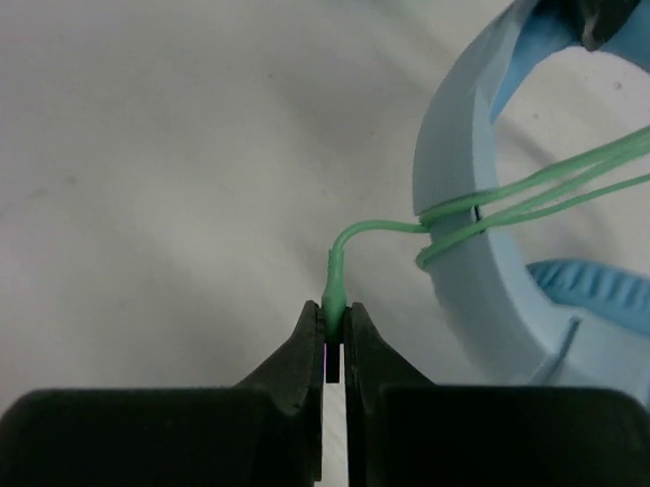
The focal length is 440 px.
Depth of the surface at (502,328) from the viewer?
(A) 143 cm
(B) 65 cm
(C) 30 cm
(D) 14 cm
D
Between the surface at (580,11) and the surface at (204,114), which is further from where the shot was taken?
(A) the surface at (204,114)
(B) the surface at (580,11)
A
Checking: how far is the surface at (149,102) from my camera right now?
(A) 31 cm
(B) 10 cm
(C) 21 cm
(D) 14 cm
A
Of the two, the surface at (332,51) and the surface at (14,154), which is closest to the camera?
(A) the surface at (14,154)
(B) the surface at (332,51)
A
Quick one: depth of the surface at (111,16)?
(A) 34 cm
(B) 18 cm
A
What is the Euclidean distance between the surface at (14,154) and the surface at (332,51)?
(A) 5 cm
(B) 50 cm
(C) 11 cm
(D) 23 cm
D
